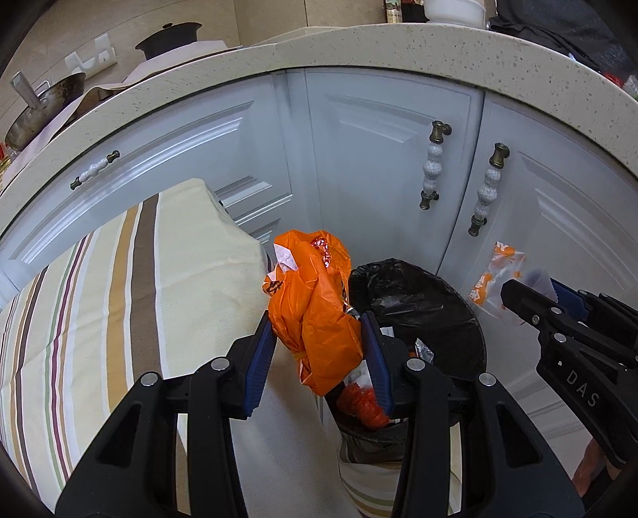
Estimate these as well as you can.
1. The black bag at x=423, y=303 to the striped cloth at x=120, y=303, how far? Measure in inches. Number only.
16.5
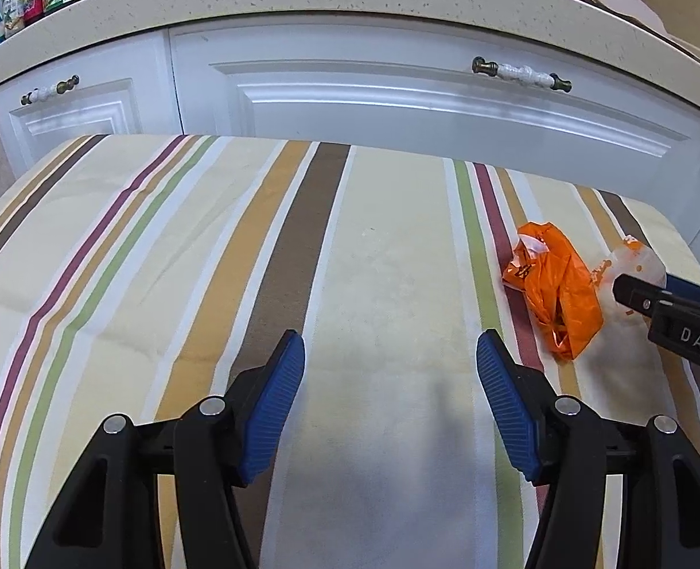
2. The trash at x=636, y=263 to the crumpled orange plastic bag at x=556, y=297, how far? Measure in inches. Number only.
3.3
